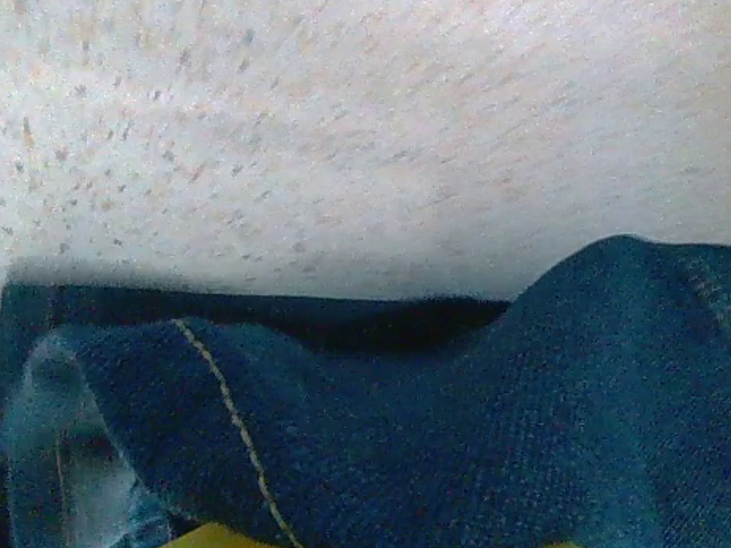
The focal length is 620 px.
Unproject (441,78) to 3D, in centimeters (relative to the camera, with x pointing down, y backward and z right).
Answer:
(-8.9, -28.1, 3.4)

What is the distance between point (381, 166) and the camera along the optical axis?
0.266 meters

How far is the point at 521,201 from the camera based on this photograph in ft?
0.999

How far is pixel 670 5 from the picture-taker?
14.03 inches

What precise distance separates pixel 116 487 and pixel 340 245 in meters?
0.124

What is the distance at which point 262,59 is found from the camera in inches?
9.48

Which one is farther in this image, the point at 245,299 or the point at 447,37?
the point at 447,37

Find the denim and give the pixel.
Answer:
(490, 439)

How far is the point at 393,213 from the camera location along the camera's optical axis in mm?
270

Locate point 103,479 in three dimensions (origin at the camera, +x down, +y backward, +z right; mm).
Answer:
(62, -184, -79)

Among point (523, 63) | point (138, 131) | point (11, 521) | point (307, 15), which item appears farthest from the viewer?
point (523, 63)

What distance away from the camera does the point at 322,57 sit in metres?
0.253

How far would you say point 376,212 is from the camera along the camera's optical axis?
0.266 m

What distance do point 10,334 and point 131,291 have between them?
0.041 m

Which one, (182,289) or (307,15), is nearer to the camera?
(182,289)

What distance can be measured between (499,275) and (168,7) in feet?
0.604

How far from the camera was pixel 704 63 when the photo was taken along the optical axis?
37.2 cm

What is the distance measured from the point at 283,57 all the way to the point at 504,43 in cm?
11.6
